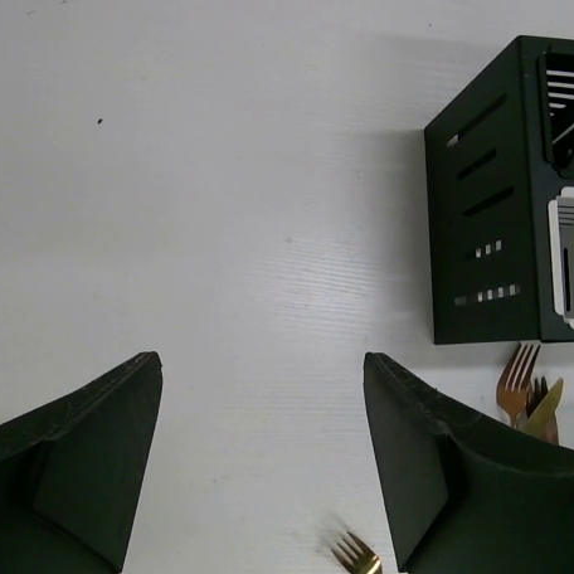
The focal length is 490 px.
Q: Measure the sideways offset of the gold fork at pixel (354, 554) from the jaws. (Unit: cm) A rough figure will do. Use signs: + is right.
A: 6
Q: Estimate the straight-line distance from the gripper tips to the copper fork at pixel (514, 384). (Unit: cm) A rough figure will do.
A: 33
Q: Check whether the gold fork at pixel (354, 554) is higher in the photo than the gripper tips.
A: no
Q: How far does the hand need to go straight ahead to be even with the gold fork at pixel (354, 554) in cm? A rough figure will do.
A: 1
